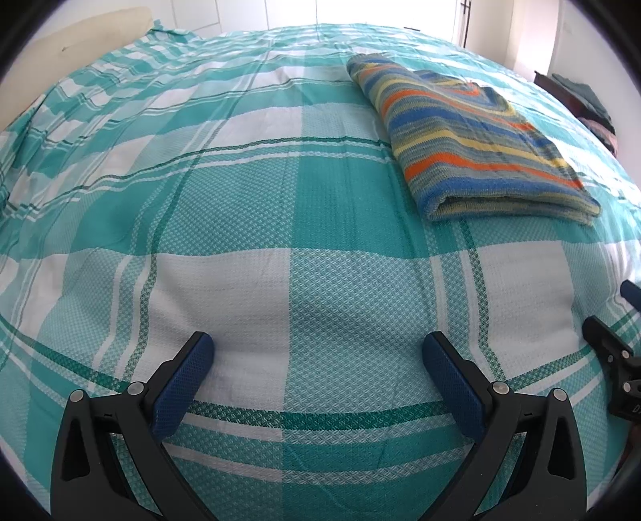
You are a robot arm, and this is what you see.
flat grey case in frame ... NO
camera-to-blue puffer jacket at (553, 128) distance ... no blue puffer jacket in view
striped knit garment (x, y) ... (468, 136)
